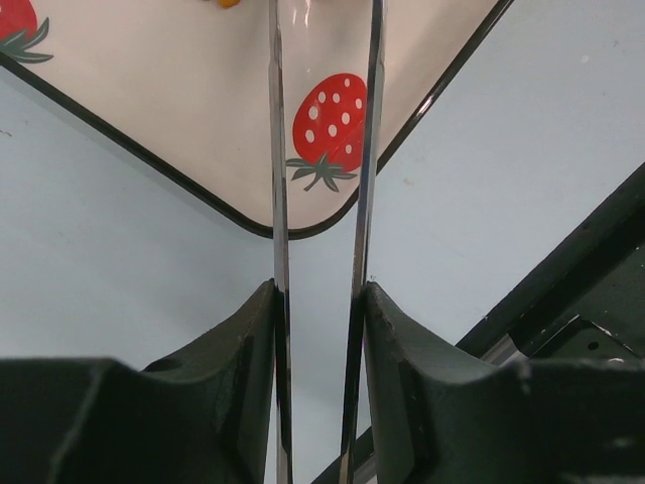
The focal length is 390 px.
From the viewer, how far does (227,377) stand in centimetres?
7.1

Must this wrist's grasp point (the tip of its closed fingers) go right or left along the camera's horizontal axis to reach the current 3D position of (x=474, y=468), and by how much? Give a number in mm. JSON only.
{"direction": "right", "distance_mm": 20}

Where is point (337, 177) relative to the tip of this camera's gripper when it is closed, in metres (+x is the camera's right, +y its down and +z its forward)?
(0.008, -0.055, 0.068)

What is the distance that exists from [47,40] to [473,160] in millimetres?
235

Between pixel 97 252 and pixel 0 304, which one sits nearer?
pixel 97 252

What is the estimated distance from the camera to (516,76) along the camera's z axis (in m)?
0.199

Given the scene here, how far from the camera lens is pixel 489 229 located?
232 mm

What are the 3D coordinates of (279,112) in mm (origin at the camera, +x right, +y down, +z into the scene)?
(-25, -71, 210)

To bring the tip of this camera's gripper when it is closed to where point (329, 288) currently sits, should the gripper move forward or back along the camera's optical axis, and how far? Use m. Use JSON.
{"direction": "forward", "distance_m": 0.105}

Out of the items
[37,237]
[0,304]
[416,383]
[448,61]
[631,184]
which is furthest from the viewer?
[0,304]

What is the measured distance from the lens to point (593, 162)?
0.214 m

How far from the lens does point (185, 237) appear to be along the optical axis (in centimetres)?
24.6

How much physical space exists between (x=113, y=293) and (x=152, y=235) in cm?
5.7

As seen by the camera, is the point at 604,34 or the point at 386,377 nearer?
the point at 386,377

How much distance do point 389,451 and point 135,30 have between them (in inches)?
8.78

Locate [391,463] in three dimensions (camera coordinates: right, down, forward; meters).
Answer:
(0.014, 0.048, 0.086)

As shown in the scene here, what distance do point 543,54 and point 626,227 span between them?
113 millimetres

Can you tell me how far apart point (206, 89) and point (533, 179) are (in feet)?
0.612

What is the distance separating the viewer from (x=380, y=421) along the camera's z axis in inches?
4.02

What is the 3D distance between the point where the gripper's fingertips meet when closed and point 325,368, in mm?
149

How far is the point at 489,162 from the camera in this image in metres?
0.217

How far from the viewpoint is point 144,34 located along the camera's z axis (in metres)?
0.201

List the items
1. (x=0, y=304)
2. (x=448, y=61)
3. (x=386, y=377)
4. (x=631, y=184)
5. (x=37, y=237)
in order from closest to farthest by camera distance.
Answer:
(x=386, y=377) → (x=448, y=61) → (x=631, y=184) → (x=37, y=237) → (x=0, y=304)

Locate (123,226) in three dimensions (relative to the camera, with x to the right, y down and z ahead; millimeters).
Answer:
(-128, -12, 247)

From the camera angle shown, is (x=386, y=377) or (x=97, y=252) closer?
(x=386, y=377)

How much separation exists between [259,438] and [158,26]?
0.200m

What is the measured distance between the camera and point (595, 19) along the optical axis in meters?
0.187
